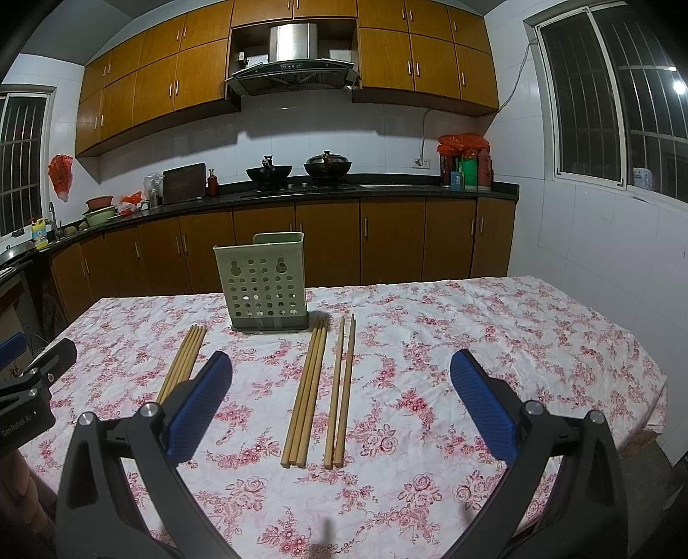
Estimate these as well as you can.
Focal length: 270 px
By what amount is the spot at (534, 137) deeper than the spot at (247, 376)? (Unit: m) 0.92 m
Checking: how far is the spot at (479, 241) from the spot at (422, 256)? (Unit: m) 0.45 m
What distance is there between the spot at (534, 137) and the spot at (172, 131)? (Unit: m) 2.80 m
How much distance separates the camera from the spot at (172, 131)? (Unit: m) 1.65 m
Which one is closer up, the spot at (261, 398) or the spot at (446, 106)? The spot at (261, 398)
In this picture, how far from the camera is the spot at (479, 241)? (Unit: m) 1.66 m
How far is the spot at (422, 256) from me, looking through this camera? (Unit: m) 1.66 m
